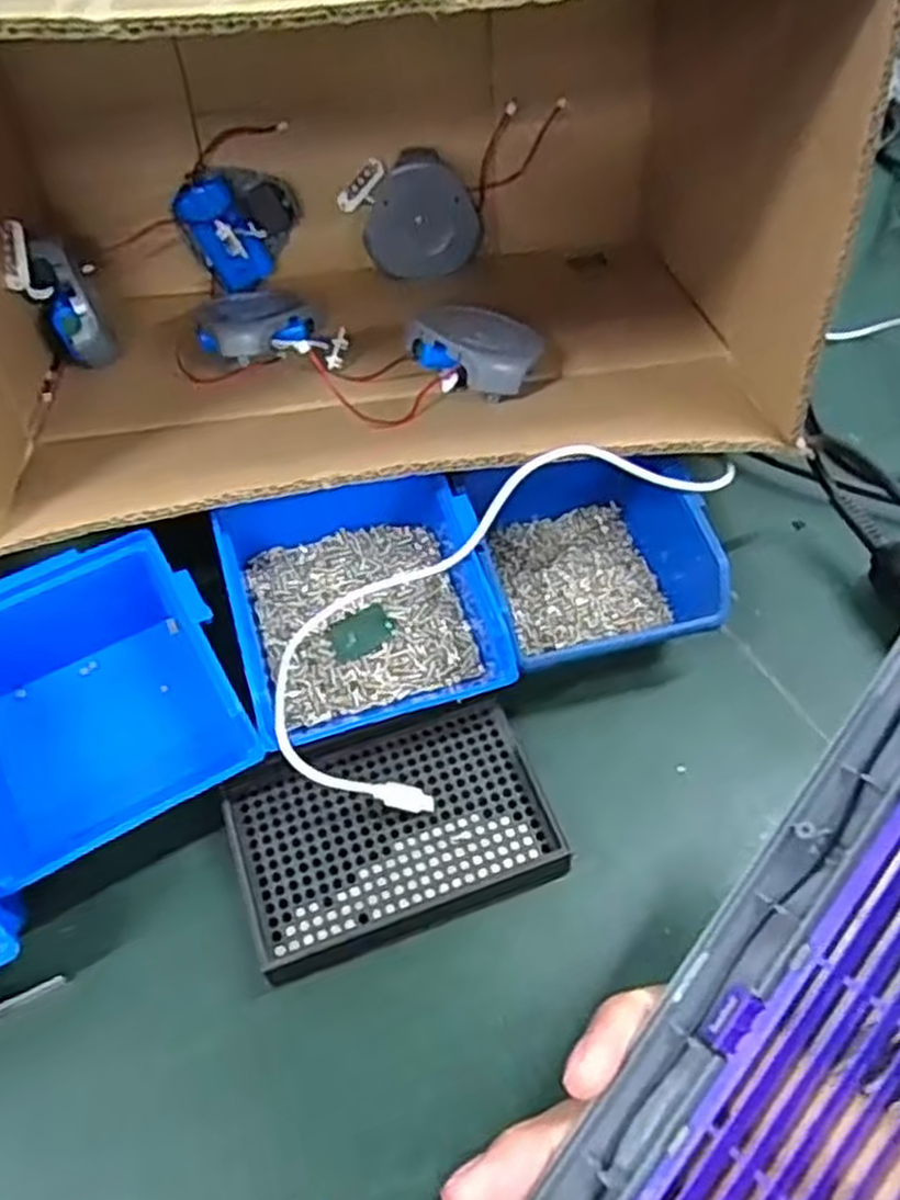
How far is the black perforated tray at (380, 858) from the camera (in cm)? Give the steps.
Opposite edges: (243, 892), (535, 779)
True span ≈ 13.9 cm
Apparent span = sqrt((535 - 243)^2 + (892 - 779)^2) = 313 px
Focal length ≈ 860 px
Distance from the camera = focal length * true span / apparent span = 860 * 13.9 / 313 = 38.2 cm
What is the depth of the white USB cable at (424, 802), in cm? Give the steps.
Opposite edges: (613, 454), (310, 782)
True span ≈ 21.5 cm
Apparent span = sqrt((613 - 310)^2 + (782 - 454)^2) = 447 px
Distance from the camera = focal length * true span / apparent span = 860 * 21.5 / 447 = 41.4 cm
